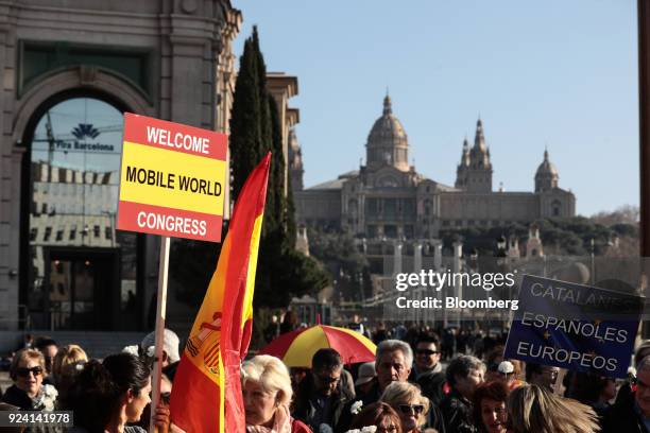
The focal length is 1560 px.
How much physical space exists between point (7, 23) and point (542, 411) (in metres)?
29.4

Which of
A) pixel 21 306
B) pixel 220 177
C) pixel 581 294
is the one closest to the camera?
pixel 220 177

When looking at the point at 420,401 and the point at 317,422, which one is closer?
the point at 420,401

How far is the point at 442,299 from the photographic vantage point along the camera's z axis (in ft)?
35.2

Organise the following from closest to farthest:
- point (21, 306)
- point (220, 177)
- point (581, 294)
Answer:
point (220, 177)
point (581, 294)
point (21, 306)

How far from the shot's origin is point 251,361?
316 inches

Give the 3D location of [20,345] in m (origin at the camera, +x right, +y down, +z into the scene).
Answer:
(-6.41, 2.72, 32.91)

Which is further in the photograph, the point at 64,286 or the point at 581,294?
the point at 64,286

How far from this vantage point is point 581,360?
8977 millimetres

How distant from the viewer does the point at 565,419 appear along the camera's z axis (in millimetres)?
6168

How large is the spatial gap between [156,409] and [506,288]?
4.31 m

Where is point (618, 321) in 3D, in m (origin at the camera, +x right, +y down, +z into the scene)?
(1.70, 0.61, 9.05)

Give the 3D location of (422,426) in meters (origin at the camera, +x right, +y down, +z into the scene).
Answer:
(0.56, 1.20, 8.93)

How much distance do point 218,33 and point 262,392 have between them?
28459 mm

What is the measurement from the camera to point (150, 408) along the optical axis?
7.88m

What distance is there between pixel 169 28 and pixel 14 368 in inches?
1015

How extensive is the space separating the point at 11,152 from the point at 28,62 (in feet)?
6.82

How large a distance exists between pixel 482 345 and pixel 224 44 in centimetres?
1673

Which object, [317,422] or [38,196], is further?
[38,196]

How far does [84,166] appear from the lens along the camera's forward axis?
3541 cm

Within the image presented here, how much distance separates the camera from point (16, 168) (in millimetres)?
34719

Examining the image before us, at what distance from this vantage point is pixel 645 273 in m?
12.2

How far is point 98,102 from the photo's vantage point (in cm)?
3541
